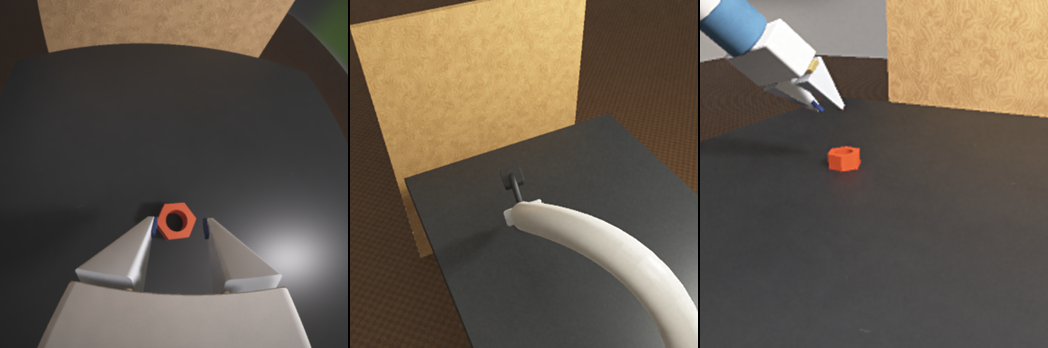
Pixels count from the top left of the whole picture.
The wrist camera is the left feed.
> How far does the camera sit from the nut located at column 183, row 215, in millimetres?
about 181 millimetres
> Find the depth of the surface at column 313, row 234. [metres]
about 0.216 metres
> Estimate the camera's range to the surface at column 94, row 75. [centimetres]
about 23.9 centimetres
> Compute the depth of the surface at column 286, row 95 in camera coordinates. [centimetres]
about 31.9 centimetres
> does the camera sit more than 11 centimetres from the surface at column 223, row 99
yes
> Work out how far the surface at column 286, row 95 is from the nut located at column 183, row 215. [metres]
about 0.320 metres
